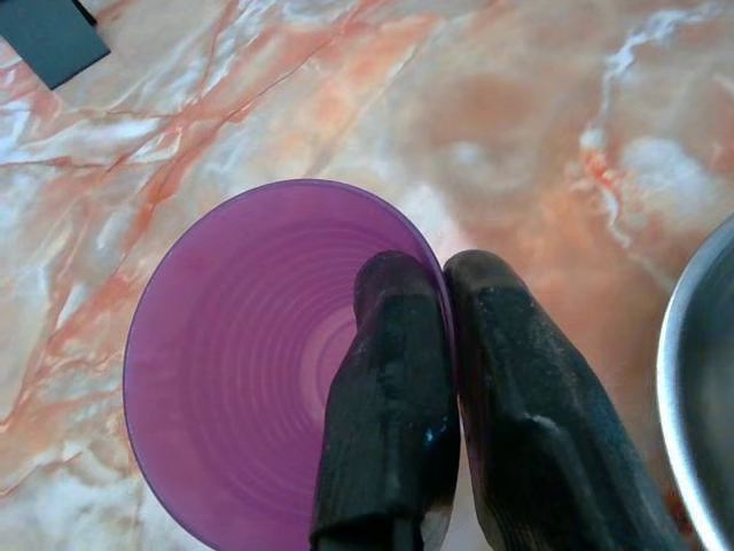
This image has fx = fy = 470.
farther-by the point at (562,22) vs the purple plastic cup at (254,346):
132 mm
the point at (446,179) observed depth:
238 mm
the point at (545,169) distance from lens:
226 mm
range to the point at (20,62):
403 mm
farther from viewpoint the point at (220,284) vs the point at (31,447):
The point at (31,447)
distance between the purple plastic cup at (254,346) and the point at (20,62):
424 mm
